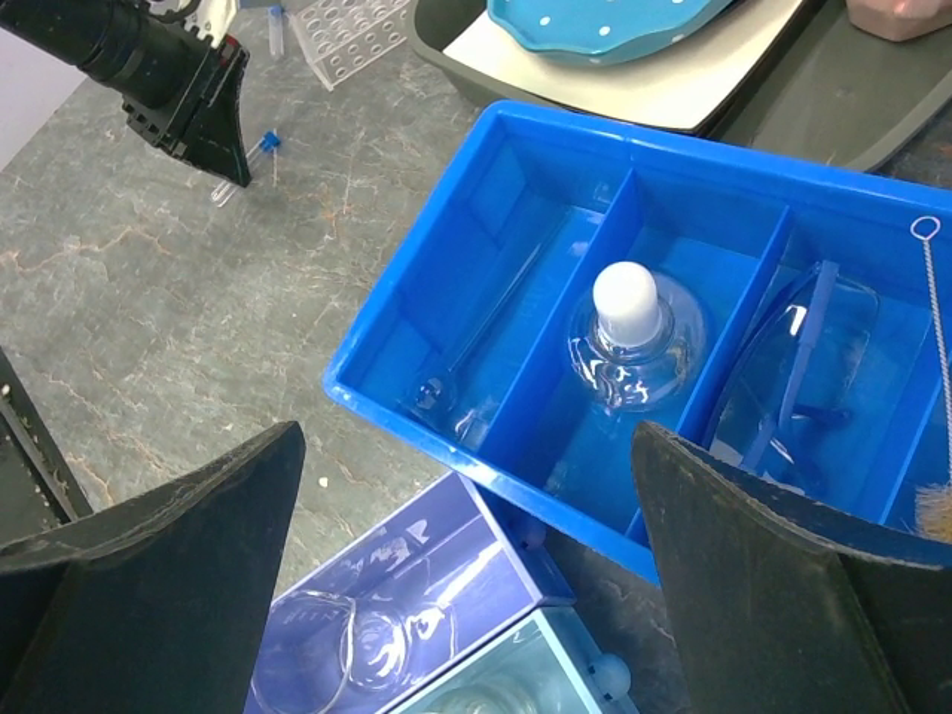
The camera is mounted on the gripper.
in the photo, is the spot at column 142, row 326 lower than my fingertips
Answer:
no
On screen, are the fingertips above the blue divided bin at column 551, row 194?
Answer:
no
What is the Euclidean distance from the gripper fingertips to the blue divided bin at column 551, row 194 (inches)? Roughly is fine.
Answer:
11 inches
